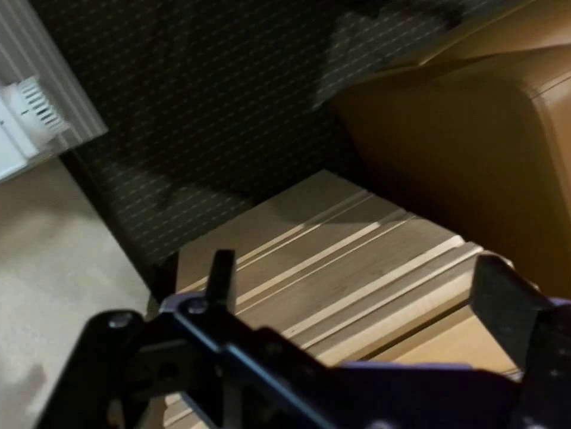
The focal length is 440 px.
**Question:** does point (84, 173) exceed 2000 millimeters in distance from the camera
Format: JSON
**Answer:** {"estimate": false}

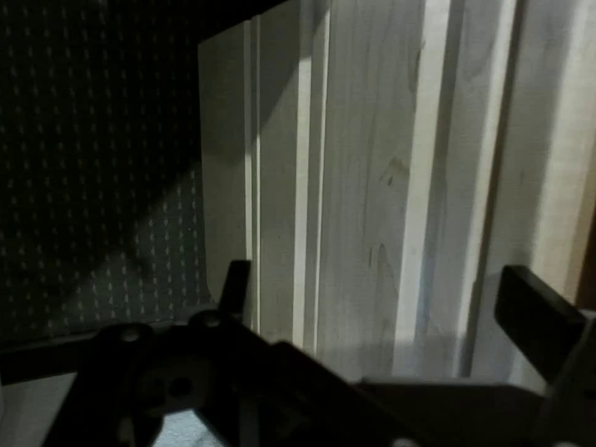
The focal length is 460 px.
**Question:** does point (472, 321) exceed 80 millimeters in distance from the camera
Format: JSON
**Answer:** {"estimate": true}

